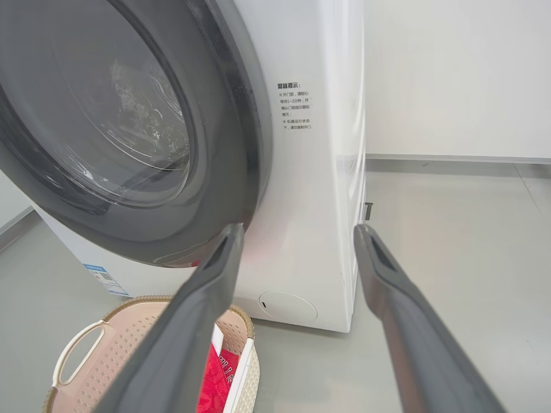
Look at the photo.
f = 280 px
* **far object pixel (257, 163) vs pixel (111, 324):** pixel (111, 324)
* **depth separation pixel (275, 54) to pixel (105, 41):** 92 mm
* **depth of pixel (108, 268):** 581 mm
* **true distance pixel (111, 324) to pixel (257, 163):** 403 mm
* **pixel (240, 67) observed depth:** 233 mm
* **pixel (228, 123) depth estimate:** 263 mm
